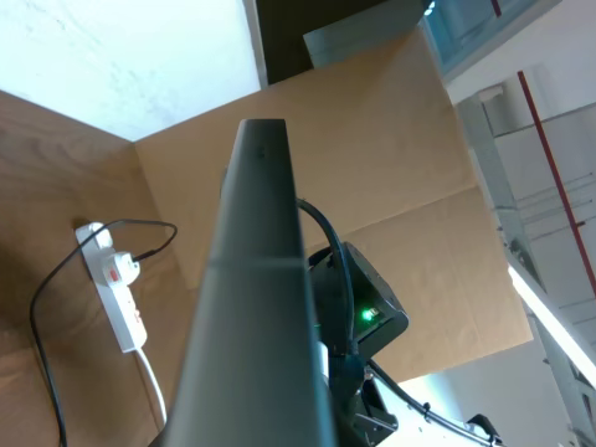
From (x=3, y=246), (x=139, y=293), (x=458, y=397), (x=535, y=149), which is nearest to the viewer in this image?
(x=3, y=246)

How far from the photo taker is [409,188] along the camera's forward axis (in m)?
1.024

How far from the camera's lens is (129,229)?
0.809 m

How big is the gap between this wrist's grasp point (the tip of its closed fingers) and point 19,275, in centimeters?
46.8

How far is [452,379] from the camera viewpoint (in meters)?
3.729

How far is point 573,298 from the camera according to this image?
3.380 m

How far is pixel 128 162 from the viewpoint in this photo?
3.086 ft

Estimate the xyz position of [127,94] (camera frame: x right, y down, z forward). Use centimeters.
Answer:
(-29.1, -21.9, 66.6)

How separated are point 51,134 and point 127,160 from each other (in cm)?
30.9

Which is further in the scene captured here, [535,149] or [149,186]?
[535,149]

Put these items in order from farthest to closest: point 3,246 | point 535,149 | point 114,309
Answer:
point 535,149 → point 114,309 → point 3,246

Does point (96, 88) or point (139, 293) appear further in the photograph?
point (139, 293)

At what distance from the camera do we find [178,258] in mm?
1045

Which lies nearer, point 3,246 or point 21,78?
point 3,246

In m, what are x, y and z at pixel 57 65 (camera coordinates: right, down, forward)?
(-0.318, -0.210, 0.509)

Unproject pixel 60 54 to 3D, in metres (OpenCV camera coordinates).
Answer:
(-0.302, -0.215, 0.487)

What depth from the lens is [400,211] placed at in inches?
40.54

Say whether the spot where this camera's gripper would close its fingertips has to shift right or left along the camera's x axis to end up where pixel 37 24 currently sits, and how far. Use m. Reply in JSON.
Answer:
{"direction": "left", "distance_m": 0.279}

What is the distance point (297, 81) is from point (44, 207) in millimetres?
667

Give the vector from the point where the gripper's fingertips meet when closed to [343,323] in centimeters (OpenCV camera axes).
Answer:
(3.4, 2.5, 14.7)

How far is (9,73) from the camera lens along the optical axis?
49.4 cm

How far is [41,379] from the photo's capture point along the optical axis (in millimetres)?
418

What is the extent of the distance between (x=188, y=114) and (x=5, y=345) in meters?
0.685

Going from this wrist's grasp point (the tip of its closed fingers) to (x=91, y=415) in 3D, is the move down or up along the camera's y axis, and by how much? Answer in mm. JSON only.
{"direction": "down", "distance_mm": 204}

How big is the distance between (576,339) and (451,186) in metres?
2.771

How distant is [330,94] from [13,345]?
83.9 centimetres

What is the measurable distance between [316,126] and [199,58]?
421 mm
